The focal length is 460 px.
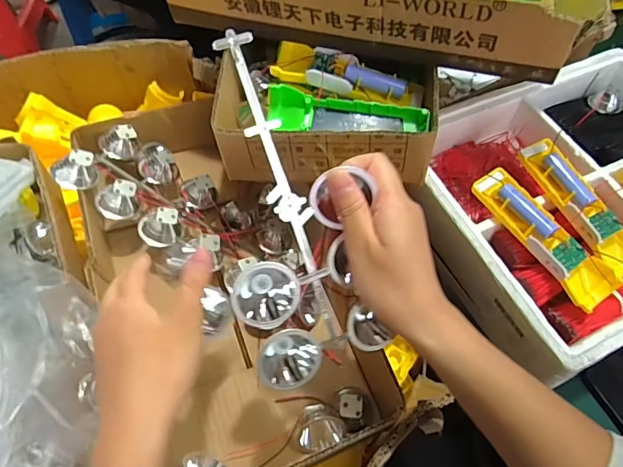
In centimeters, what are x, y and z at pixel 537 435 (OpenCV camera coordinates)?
(15.0, 13.2, 29.3)

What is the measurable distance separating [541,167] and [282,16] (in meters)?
0.312

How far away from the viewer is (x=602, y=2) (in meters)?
0.370

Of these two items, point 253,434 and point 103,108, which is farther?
point 103,108

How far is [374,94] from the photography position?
0.488 meters

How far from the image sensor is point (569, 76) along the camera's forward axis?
1.877 ft

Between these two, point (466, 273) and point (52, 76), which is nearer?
point (466, 273)

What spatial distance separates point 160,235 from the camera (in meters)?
0.493

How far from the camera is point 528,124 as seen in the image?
0.558m

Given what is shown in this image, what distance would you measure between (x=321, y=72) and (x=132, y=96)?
15.23 inches

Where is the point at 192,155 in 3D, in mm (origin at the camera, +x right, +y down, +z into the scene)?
(-146, -100, 599)

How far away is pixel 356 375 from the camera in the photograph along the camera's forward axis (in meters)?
0.459

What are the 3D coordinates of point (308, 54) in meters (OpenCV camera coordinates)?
(0.000, -0.193, 0.494)

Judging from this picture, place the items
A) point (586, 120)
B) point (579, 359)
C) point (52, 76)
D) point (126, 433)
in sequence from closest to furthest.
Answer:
point (126, 433)
point (579, 359)
point (586, 120)
point (52, 76)

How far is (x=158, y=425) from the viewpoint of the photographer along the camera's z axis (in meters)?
0.296

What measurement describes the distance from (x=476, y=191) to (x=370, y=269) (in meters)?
0.224

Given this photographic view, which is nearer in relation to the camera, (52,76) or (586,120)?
(586,120)

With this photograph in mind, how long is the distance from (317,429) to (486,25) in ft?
1.289

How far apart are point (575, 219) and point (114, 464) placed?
0.435m

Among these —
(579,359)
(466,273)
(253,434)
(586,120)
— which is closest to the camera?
(579,359)

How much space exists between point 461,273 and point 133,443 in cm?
34.1

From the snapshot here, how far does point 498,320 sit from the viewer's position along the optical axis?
0.448 m

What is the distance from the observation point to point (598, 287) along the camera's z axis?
41.2 cm
